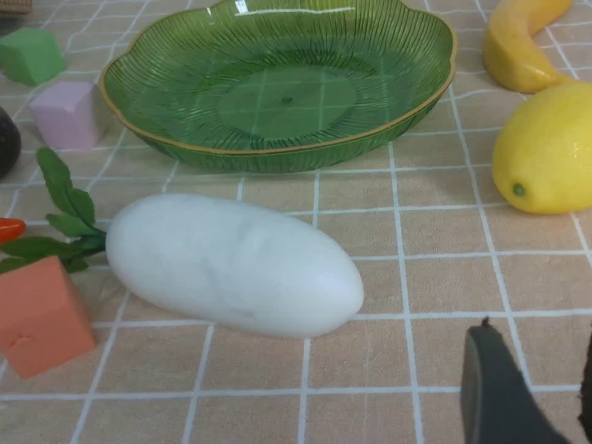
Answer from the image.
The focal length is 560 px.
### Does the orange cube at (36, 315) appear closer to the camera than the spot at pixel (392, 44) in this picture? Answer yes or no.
yes

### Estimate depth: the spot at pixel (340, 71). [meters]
about 0.462 m

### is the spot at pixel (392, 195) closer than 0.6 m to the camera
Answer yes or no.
yes

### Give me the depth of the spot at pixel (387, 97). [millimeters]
about 419 mm

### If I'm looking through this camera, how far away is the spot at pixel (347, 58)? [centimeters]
about 47.1 cm

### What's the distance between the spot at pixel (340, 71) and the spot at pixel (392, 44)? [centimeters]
about 4.7 cm

